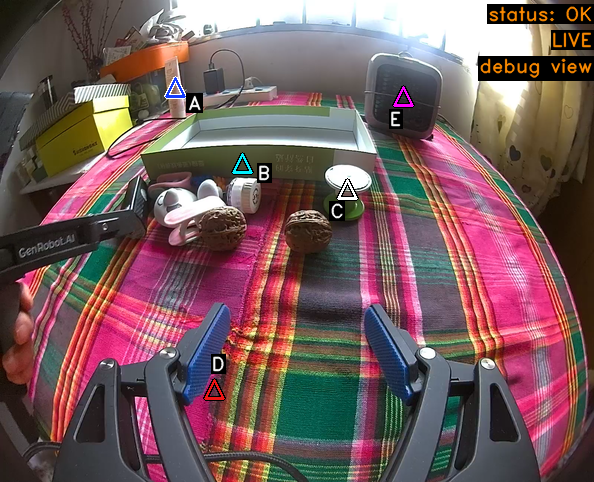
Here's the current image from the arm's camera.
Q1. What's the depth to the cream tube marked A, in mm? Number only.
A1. 330

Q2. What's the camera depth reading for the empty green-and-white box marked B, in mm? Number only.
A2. 195

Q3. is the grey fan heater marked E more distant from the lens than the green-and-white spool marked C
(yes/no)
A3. Yes.

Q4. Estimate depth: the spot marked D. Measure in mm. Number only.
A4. 93

